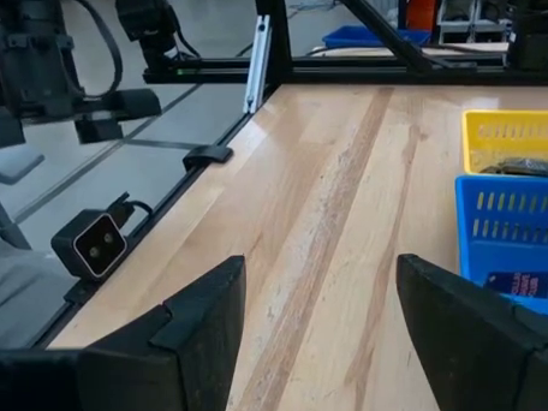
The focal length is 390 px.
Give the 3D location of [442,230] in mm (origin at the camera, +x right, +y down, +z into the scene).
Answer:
(144, 21, 326)

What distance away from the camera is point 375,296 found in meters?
0.28

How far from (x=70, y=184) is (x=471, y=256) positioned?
228.1 centimetres

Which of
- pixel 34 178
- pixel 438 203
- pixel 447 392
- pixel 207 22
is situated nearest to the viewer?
pixel 447 392

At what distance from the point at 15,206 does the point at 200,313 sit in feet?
7.91

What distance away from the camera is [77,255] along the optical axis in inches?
12.42

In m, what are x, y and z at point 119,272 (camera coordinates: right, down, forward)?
(-0.136, 0.059, 0.344)

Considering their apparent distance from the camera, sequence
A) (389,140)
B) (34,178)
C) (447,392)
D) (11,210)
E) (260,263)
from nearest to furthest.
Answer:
(447,392), (260,263), (389,140), (11,210), (34,178)

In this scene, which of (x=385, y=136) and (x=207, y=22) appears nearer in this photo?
(x=385, y=136)

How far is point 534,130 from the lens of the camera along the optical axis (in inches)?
13.79

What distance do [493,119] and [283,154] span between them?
0.22 m

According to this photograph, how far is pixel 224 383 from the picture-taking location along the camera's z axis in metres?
0.08

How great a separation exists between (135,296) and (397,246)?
0.22m

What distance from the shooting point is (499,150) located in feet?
1.21

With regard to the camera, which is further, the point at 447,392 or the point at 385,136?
the point at 385,136

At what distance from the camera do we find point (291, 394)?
0.24m

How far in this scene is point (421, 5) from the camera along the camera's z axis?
219.8 centimetres

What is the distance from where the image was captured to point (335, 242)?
0.33 meters

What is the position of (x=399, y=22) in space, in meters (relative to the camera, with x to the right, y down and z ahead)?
(0.777, -1.131, 2.362)

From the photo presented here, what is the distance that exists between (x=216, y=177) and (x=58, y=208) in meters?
1.85

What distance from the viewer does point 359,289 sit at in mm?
290

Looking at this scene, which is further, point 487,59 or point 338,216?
point 487,59

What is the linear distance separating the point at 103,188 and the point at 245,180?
1873mm
